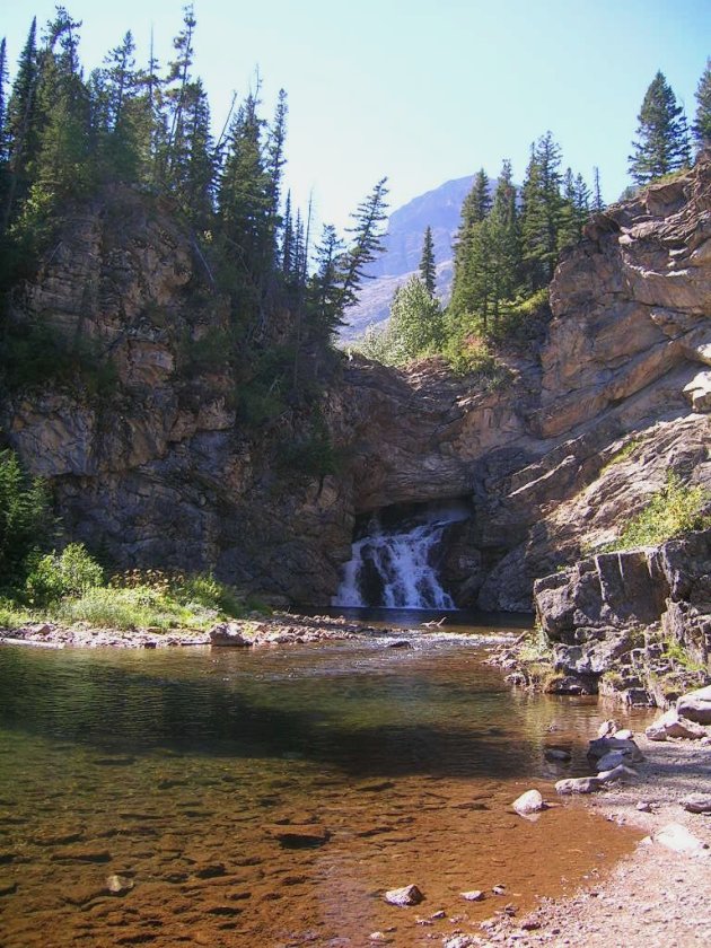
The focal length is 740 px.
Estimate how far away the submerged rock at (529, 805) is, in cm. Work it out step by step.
Opposite edges: (514, 812), (542, 796)
Physical size ≈ 35.5 cm
Apparent size = √((542 − 514)² + (812 − 796)²) = 32 px
Distance = focal length × physical size ÷ apparent size = 740 × 35.5 ÷ 32 = 820.9 cm
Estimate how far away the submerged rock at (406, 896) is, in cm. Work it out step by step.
Opposite edges: (385, 901), (421, 891)
Physical size ≈ 29.1 cm
Apparent size = √((421 − 385)² + (901 − 891)²) = 37 px
Distance = focal length × physical size ÷ apparent size = 740 × 29.1 ÷ 37 = 582.0 cm
